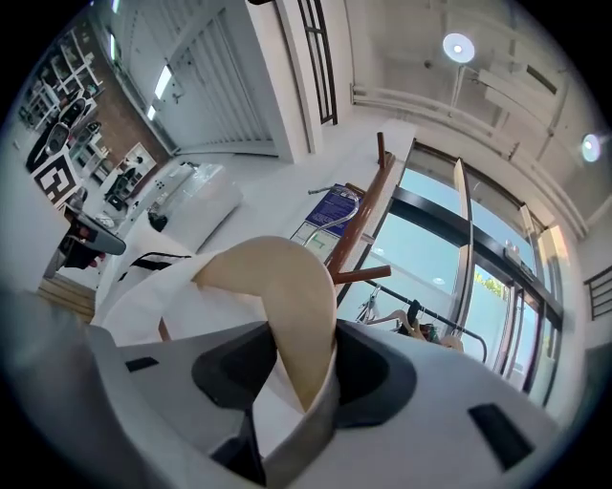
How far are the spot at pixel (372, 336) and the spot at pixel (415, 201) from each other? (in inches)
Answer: 66.9 in
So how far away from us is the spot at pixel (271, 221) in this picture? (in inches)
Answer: 43.0 in
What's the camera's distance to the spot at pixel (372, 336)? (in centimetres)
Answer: 6.7 cm
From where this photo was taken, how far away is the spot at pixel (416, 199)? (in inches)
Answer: 49.6 in
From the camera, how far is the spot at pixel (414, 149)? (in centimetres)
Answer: 205.3 cm
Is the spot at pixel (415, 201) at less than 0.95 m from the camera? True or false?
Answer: False
